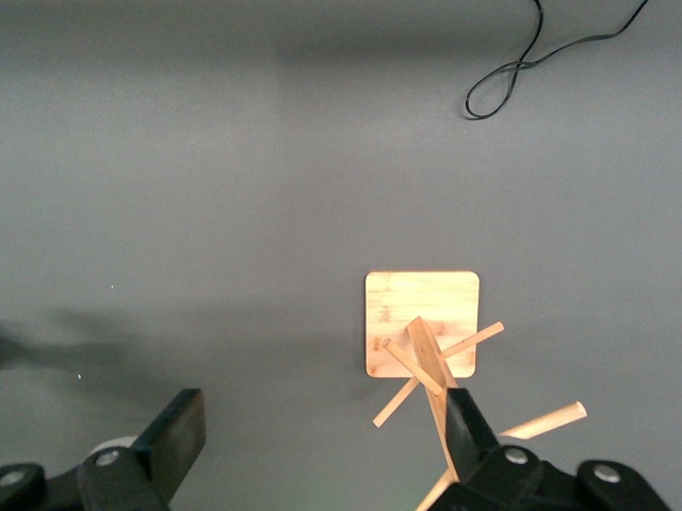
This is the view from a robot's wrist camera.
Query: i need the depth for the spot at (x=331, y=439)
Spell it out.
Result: sixty-four centimetres
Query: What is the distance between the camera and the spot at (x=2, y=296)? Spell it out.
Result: sixty-two centimetres
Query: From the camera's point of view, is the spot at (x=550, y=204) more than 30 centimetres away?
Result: yep
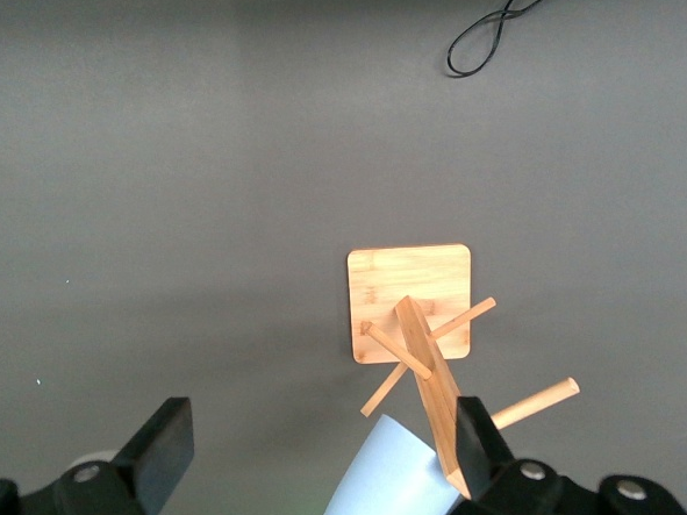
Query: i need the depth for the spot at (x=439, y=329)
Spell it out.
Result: forty-seven centimetres
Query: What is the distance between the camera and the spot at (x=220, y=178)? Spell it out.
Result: fifty-seven centimetres
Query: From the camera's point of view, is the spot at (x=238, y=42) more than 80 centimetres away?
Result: nope
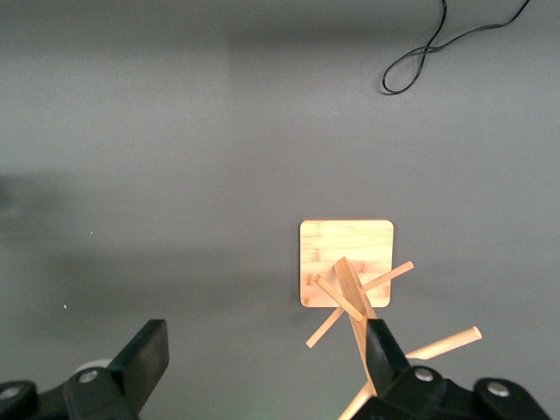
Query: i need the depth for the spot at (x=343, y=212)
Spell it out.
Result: fifty-nine centimetres
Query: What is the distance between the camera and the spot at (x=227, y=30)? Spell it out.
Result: fifty-four centimetres
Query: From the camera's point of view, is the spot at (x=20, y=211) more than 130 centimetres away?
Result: nope
